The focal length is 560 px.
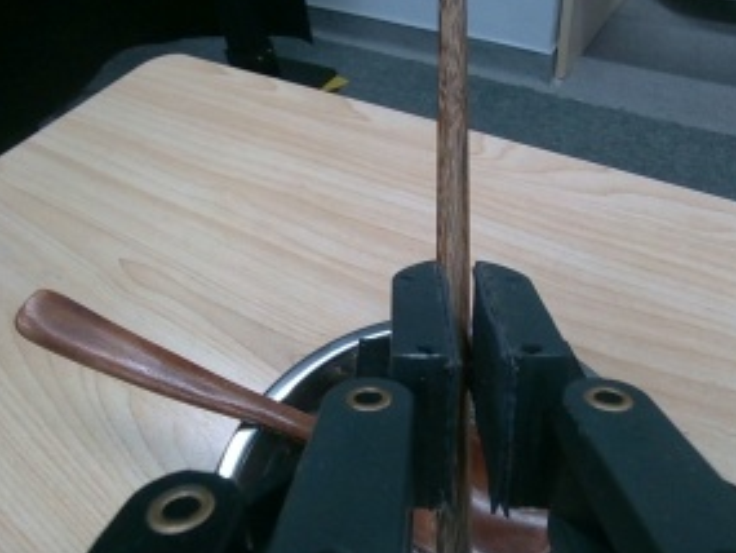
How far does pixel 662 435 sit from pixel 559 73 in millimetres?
1491

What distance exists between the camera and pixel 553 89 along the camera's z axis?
1.368 metres

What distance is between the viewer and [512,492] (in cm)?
7.8

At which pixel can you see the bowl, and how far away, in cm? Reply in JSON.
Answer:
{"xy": [262, 453], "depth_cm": 18.2}

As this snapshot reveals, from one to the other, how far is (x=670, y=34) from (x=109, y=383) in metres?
1.675

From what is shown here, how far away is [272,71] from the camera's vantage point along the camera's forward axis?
149.3 cm

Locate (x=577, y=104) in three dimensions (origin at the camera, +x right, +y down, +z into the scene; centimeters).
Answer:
(50.7, -41.6, 131.9)

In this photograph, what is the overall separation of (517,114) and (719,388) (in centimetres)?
120.6

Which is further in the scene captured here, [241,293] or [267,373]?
[241,293]

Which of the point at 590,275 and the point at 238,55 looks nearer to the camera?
the point at 590,275

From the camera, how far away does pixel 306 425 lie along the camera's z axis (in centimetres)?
18.1

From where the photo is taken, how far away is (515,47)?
4.606 ft

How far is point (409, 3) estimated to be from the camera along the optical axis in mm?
1512

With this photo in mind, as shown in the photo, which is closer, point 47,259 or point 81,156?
point 47,259

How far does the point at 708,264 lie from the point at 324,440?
0.259 metres

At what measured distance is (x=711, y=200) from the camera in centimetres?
28.3

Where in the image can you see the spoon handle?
[455,130]

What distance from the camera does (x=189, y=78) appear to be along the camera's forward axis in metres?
0.436

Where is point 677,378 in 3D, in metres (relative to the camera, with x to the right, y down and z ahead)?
(0.129, 0.043, 0.224)
